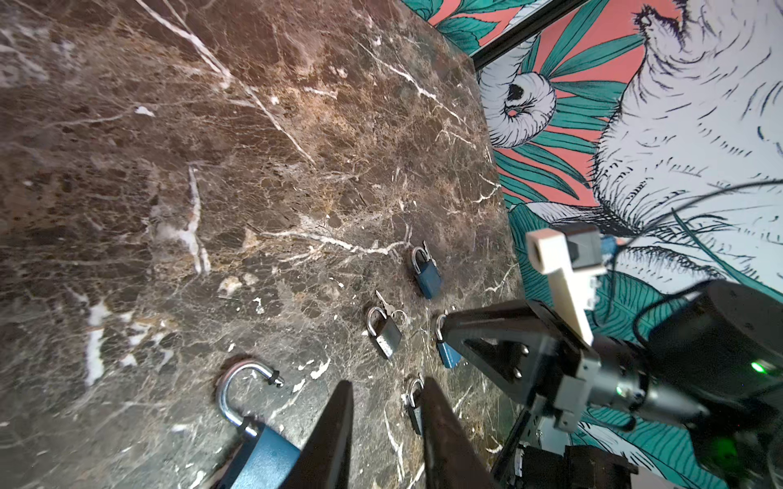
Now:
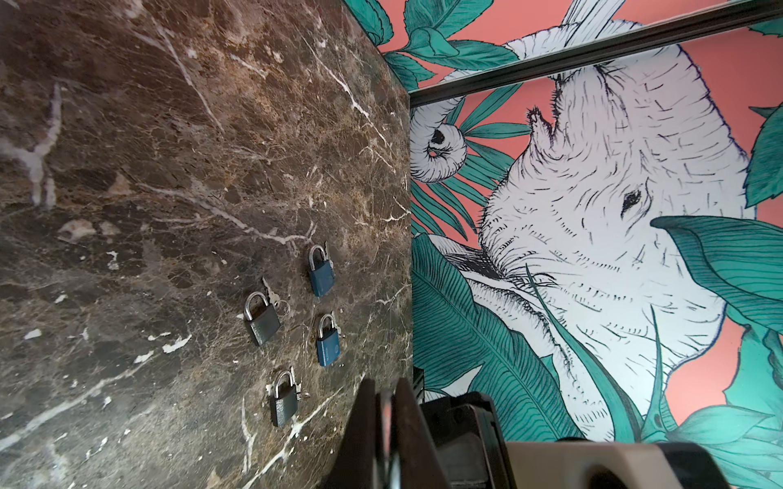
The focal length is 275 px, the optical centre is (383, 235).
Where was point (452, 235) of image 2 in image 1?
[556, 197]
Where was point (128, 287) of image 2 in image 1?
[274, 327]
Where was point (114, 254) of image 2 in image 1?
[258, 300]
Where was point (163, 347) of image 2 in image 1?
[311, 374]
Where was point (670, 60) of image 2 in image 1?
out of view
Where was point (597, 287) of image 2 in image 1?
out of view
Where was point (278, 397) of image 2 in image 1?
[414, 406]
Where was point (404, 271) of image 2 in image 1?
[507, 251]
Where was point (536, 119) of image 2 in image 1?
[650, 21]
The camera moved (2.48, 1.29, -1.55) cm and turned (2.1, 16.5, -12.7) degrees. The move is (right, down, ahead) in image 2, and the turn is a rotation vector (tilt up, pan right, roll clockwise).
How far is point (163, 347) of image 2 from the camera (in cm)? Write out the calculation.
Same point in image 1: (311, 374)
Lens distortion: small, but non-square pixels can throw off triangulation
Estimated depth: about 21.5 cm
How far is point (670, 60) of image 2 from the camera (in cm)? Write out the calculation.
Same point in image 1: out of view, so can't triangulate
Estimated depth: about 56.6 cm
